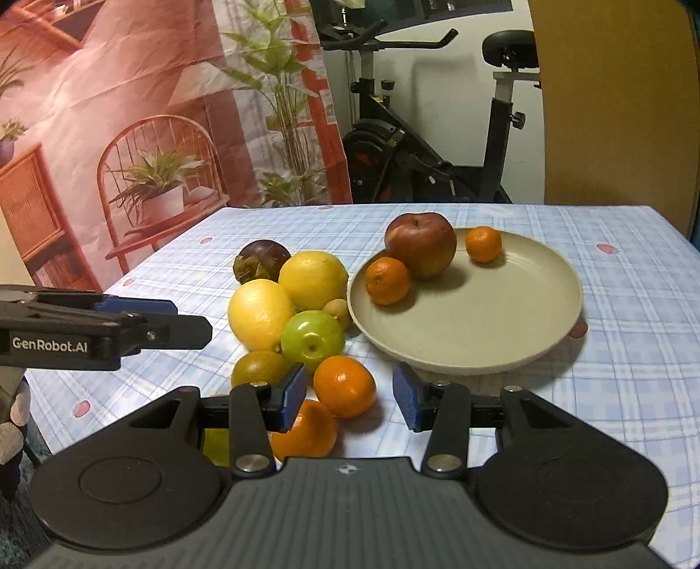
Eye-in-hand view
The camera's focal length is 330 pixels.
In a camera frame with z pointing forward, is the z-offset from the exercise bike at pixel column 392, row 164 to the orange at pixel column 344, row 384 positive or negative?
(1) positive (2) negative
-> 2
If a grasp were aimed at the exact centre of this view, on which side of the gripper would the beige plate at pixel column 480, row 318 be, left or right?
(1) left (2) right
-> 2
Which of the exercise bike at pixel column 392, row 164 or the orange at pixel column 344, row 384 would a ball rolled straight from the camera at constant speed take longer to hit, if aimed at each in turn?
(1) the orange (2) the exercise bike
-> 2
